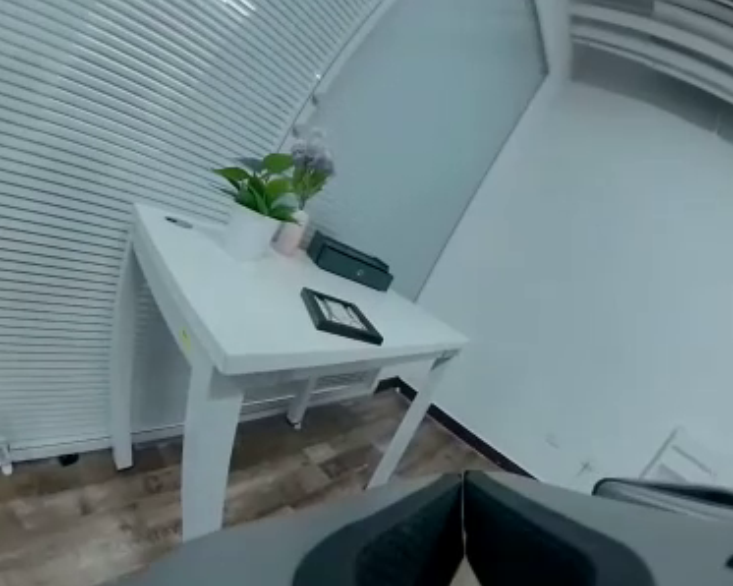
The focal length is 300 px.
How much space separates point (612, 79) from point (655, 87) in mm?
296

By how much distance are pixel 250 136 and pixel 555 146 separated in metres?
1.629

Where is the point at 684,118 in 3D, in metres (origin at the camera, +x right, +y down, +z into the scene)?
(1.791, -1.203, 1.024)

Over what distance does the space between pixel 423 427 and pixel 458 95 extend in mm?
1742

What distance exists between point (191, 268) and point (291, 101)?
60.2cm

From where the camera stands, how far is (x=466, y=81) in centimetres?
111.5

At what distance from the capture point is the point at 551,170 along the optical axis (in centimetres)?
146.6

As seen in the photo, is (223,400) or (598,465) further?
(598,465)

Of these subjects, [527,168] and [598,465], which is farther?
[527,168]

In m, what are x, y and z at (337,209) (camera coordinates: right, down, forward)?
(-0.108, -0.291, 1.070)

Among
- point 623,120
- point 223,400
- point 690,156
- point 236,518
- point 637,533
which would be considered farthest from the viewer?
point 623,120

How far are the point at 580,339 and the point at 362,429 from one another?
1.257 metres

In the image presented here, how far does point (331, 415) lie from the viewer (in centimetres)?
144.7

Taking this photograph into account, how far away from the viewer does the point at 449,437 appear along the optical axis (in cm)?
161.8

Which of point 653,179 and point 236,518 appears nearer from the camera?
point 236,518

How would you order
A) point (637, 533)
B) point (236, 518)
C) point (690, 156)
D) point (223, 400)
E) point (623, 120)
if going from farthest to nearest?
point (623, 120) → point (690, 156) → point (236, 518) → point (223, 400) → point (637, 533)

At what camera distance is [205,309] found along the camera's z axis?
34.3cm

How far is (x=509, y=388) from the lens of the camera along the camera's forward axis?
145.6cm

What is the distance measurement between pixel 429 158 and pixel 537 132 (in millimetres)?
919

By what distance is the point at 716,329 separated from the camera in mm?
826

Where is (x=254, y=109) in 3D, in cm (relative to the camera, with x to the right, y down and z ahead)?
(-31.1, -47.4, 74.8)

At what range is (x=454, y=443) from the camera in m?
1.577

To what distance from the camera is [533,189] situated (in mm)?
1509
